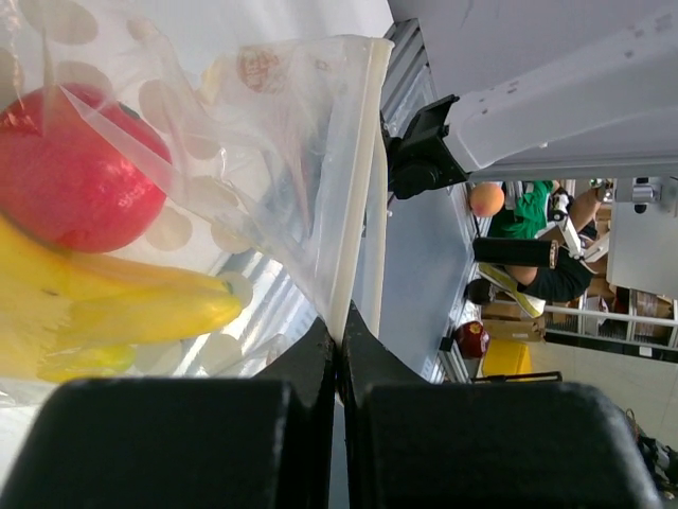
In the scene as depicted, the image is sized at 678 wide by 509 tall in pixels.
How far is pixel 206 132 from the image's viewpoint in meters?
0.32

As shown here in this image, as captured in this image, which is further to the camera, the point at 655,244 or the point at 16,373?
the point at 655,244

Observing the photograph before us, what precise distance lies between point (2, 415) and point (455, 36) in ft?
2.30

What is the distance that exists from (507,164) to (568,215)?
2.347 feet

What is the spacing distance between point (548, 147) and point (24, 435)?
79.4 centimetres

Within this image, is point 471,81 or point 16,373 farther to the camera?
point 471,81

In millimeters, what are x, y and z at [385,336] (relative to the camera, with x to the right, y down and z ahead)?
(65, 128, 616)

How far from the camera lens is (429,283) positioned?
753 mm

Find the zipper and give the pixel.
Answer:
[358, 180]

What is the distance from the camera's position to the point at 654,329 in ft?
12.09

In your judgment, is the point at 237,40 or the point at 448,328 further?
the point at 448,328

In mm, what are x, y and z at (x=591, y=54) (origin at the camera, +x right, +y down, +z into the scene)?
(196, -152, 321)

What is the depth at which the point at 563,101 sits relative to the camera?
336mm

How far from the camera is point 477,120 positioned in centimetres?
38.5

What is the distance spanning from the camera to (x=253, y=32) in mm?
369

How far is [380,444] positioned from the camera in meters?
0.03

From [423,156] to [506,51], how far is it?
33.5 centimetres

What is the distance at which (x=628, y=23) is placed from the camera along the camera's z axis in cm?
55.0
